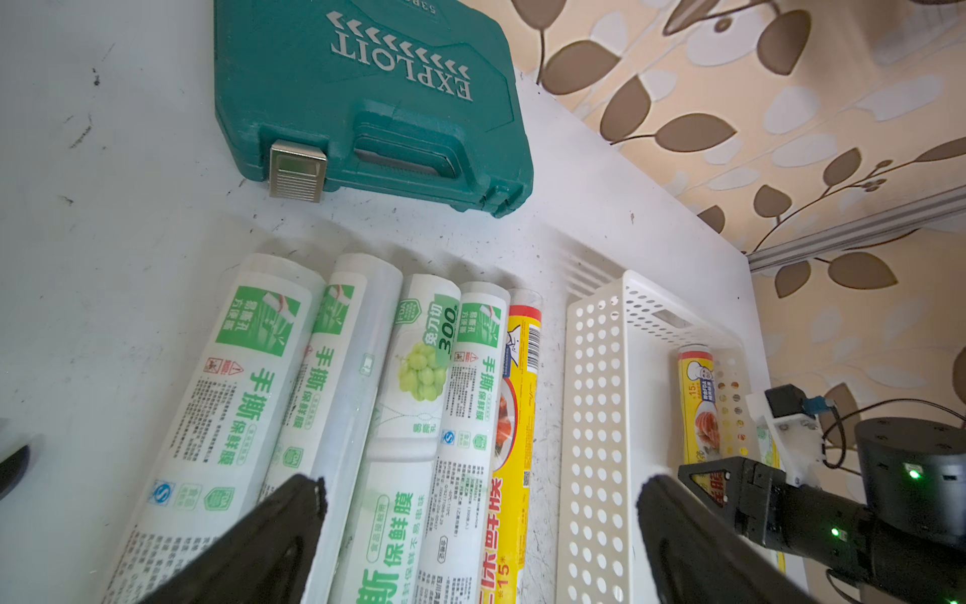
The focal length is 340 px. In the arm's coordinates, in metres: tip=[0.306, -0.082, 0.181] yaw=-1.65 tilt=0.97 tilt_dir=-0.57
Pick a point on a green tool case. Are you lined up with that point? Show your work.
Green tool case: at (374, 84)
Going straight down, the gripper lands at: (354, 459)
Offset right in the image ≈ -0.023 m, ignoring height (the point only appears right of the landing spot because of the viewpoint)
Offset up in the image ≈ 0.238 m
Image right, in the arm's axes = (cos(yaw), sin(yaw)) = (cos(-1.65), sin(-1.65)) = (-0.079, -0.997)
Image up, in the arm's axes = (-sin(yaw), cos(yaw)) = (0.997, -0.079)
Move = offset right × image right + offset up × image up = -0.023 × (-0.079, -0.997) + 0.238 × (0.997, -0.079) = (0.239, 0.004) m
Target = tip + move = (0.306, -0.082) + (0.239, 0.004) = (0.545, -0.078) m
Length of the move = √(0.239² + 0.004²) = 0.239 m
Lined up (within 0.02 m)? 0.239 ≥ 0.02, so no
